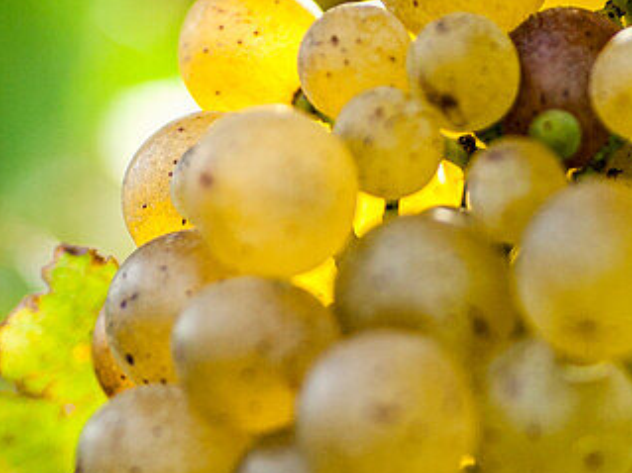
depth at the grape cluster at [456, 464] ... 0.20 meters
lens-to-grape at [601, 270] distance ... 0.19 meters
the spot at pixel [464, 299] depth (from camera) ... 0.20 meters
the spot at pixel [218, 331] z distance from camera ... 0.20 meters
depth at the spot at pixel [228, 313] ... 0.20 meters
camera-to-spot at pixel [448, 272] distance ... 0.20 meters
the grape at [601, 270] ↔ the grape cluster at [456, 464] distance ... 0.02 meters
